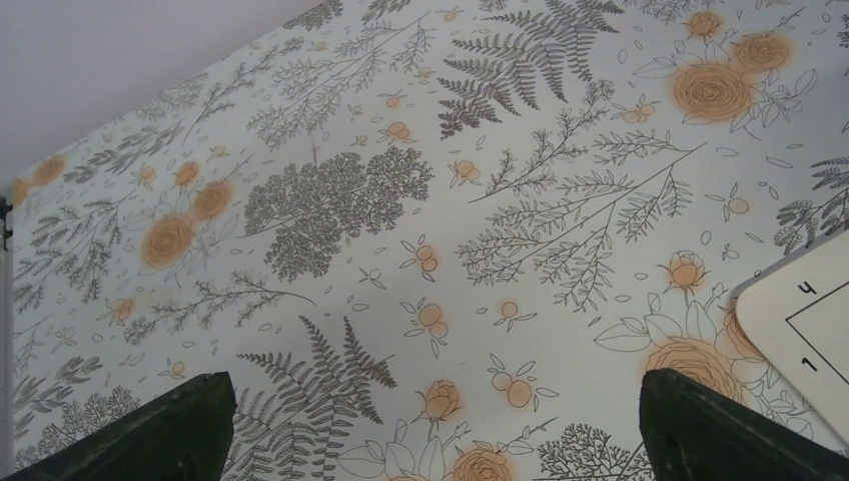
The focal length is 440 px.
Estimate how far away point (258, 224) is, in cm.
28.8
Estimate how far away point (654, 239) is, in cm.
22.7
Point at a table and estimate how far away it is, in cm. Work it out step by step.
Pixel: (330, 200)
Edges: (14, 240), (812, 240)
Apparent span = 812 − 14 = 798 px
True span ≈ 52.1 cm
Distance from the camera = focal length × true span ÷ apparent span = 440 × 52.1 ÷ 798 = 28.7 cm
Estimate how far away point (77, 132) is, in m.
0.374
